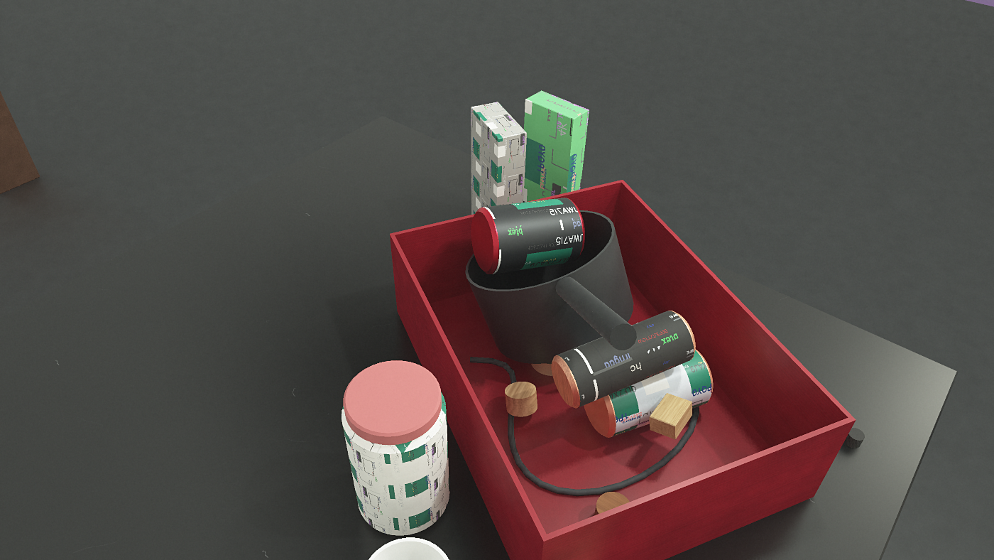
Based on the photo, the length of the can @ column 527, row 235 is estimated at 12 cm.
To fit around the can @ column 527, row 235, the fingers should spread 7 cm.
Depth-wise, of the box @ column 496, row 157 and the cap @ column 855, row 438, the nearer is the cap.
The z-distance from the camera to the can @ column 527, row 235 is 78 cm.
